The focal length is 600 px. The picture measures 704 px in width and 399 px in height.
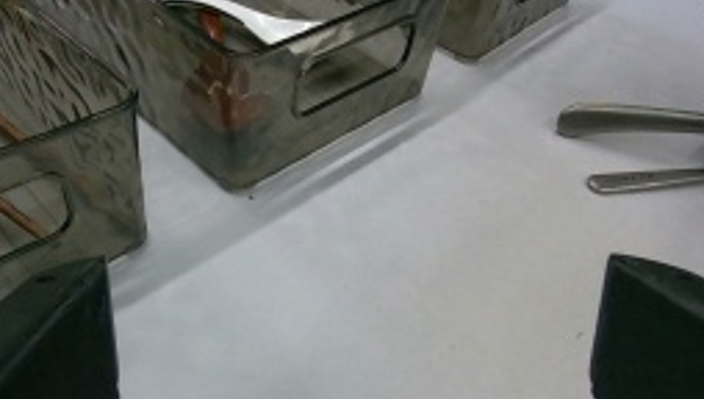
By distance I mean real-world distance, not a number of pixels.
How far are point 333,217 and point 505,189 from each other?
9.7cm

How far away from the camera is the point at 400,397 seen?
227 millimetres

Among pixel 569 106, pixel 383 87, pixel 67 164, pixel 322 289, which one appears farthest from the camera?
pixel 569 106

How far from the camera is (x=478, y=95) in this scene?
0.384 meters

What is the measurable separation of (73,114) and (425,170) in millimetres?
176

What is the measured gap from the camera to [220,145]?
0.274m

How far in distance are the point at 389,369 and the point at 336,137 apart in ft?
0.453

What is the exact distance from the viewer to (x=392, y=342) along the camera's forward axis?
24.4cm

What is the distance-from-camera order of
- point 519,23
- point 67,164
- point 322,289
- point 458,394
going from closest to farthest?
point 67,164
point 458,394
point 322,289
point 519,23

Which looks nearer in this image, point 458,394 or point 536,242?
point 458,394

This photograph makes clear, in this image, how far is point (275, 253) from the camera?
0.267 metres

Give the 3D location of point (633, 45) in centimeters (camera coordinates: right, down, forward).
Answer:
(20.4, -11.1, 46.4)

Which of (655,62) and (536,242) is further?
(655,62)

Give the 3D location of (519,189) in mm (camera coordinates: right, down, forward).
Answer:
(88, -5, 327)

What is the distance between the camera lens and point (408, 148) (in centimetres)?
33.6

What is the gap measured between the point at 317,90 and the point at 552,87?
15.9cm

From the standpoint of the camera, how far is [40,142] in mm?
186

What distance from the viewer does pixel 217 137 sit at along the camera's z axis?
27.1cm

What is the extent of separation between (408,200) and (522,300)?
0.074m

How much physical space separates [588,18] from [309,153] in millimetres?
289

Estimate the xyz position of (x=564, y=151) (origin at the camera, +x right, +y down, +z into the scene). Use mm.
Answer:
(121, -27, 357)

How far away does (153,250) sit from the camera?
25.8 centimetres

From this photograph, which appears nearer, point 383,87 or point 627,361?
point 627,361
